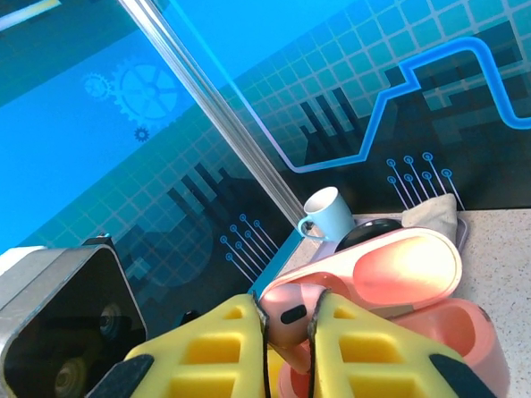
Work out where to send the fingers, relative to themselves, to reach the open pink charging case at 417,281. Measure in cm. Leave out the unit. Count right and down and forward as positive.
[3.6, -0.5, 0.9]
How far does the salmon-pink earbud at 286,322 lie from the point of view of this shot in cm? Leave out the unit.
8.2
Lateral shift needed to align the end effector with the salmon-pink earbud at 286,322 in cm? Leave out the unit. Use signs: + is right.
-0.1
